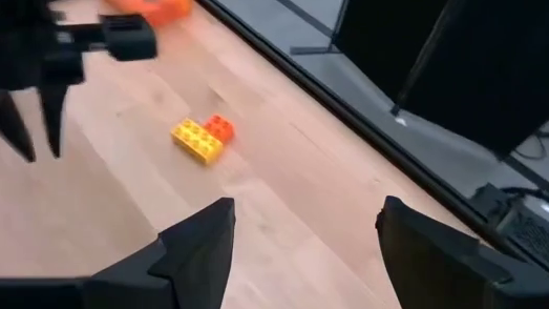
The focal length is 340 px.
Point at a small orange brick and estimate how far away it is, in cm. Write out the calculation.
Location: (219, 126)
Edges: (208, 118), (233, 138)
Size in the image = √((233 - 208)² + (138 - 118)²) = 32 px
Physical size ≈ 4.4 cm
Distance = focal length × physical size / size in the image = 340 × 4.4 / 32 = 46.8 cm
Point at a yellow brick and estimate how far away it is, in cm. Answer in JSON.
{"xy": [197, 140], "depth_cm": 44.7}
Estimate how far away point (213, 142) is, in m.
0.449
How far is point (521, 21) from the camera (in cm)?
113.8
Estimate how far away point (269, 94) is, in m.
0.534
